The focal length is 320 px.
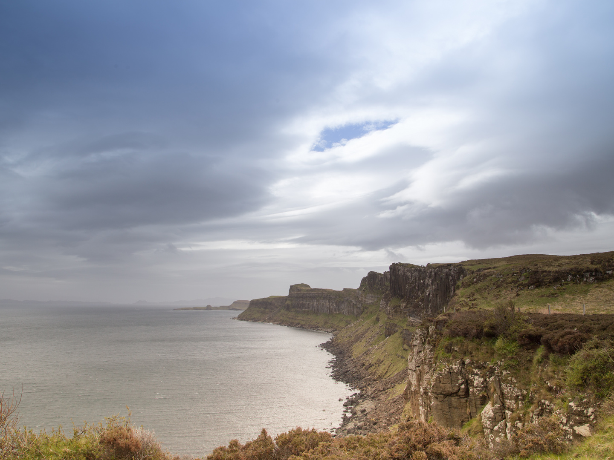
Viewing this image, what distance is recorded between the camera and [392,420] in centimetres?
4324

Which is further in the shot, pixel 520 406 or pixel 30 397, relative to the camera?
pixel 30 397

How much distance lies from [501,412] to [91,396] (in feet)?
206

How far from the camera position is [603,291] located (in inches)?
1566

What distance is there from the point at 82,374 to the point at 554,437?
279 feet

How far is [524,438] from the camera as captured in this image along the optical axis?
16060 millimetres

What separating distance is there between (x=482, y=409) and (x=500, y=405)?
2.17 meters

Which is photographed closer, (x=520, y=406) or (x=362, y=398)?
(x=520, y=406)

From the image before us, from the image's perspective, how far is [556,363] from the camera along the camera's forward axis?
2153 centimetres

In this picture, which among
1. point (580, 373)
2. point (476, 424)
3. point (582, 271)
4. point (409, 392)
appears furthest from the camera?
point (582, 271)

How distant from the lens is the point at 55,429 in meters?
43.1

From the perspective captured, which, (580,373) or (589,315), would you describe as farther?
(589,315)

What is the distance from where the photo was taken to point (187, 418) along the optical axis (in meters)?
47.3

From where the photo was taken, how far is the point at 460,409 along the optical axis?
26.0 meters

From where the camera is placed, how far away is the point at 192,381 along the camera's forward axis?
68253 mm

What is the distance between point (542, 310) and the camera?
39517mm

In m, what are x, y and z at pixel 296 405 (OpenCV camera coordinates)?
(-1.82, 30.39, 56.04)

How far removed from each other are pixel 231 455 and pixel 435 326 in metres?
23.9

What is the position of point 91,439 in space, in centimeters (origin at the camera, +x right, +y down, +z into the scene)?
(-1388, 1346, 2039)

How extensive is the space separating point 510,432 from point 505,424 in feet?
4.56

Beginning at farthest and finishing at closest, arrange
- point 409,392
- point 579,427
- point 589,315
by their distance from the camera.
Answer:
point 409,392, point 589,315, point 579,427

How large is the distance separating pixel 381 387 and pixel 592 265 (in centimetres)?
3904

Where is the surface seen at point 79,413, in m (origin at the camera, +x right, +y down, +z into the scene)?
(-33.81, 27.33, 47.18)
